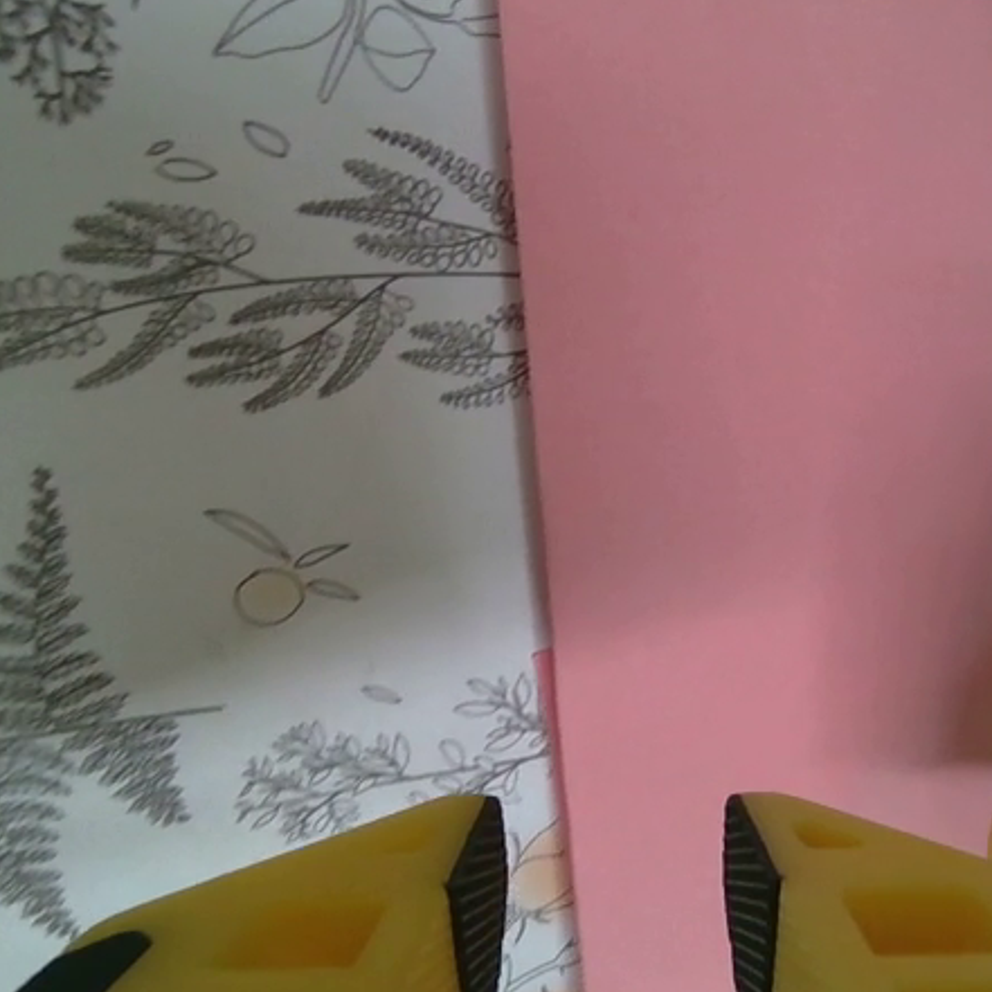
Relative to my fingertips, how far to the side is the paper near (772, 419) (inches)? Best guess: 1.0 inches right.
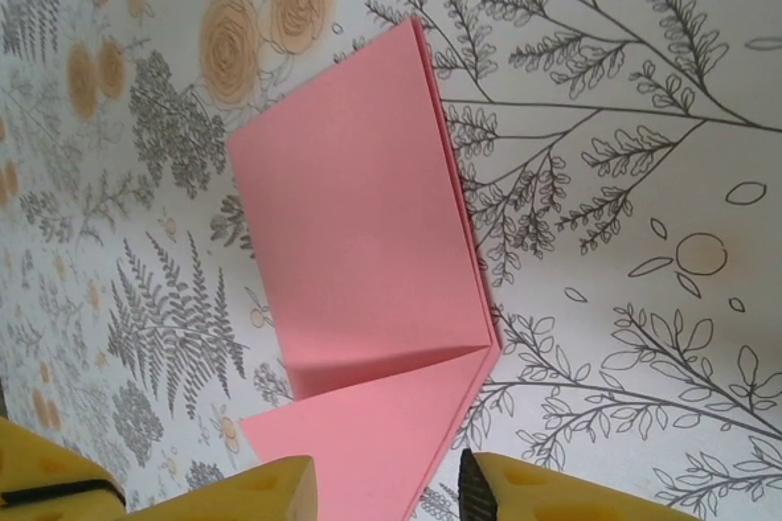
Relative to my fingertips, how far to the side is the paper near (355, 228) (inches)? Best guess: 0.4 inches left.
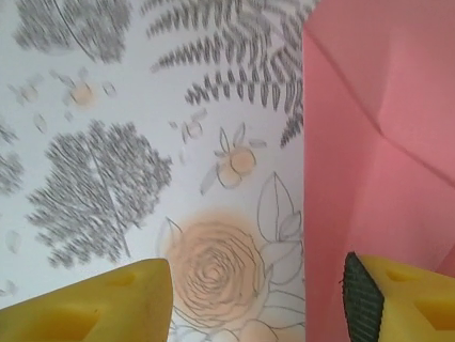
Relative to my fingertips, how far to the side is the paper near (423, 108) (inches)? Best guess: 2.5 inches right.
